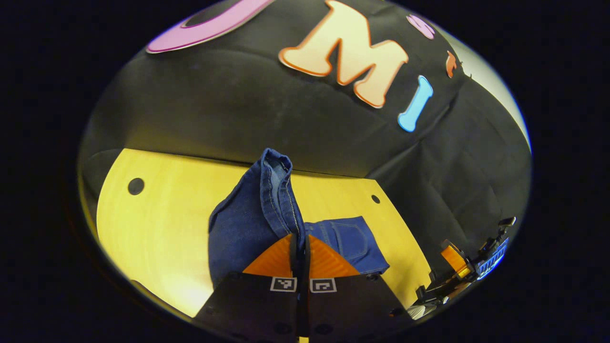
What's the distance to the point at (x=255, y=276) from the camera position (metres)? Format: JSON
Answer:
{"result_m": 0.063}
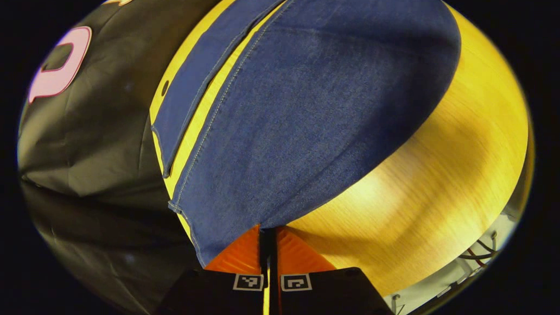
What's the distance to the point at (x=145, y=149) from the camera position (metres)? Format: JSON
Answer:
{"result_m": 0.560}
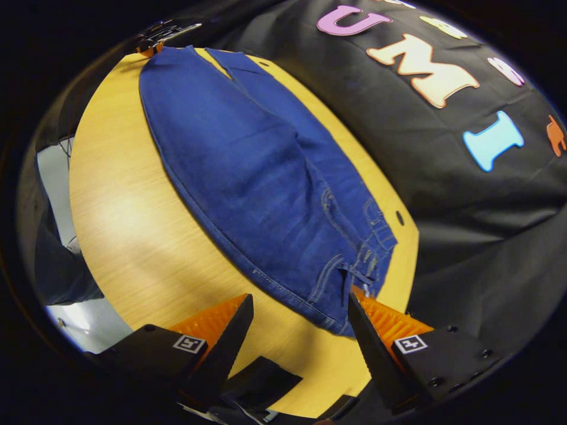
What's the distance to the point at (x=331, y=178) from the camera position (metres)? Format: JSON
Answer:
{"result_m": 0.321}
